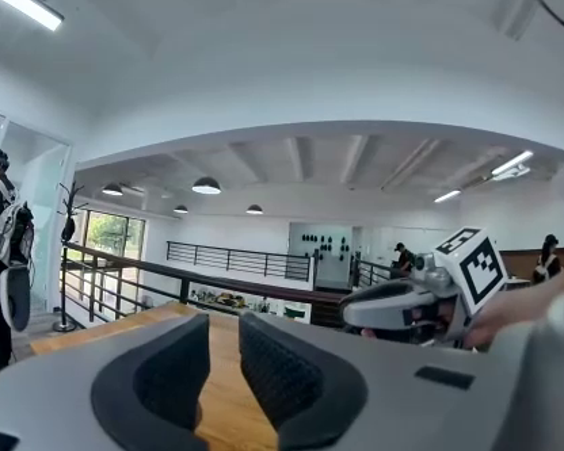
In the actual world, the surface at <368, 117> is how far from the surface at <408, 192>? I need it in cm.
roughly 694.3 cm

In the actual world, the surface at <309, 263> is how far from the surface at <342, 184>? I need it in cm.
roughly 297.9 cm

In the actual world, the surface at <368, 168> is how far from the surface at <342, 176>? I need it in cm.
roughly 95.8 cm

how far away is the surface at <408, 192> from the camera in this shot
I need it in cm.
About 707.8 cm from the camera.

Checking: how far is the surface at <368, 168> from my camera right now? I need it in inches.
Estimated at 231.8 in.

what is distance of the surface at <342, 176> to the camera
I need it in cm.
I'd say 666.7 cm.

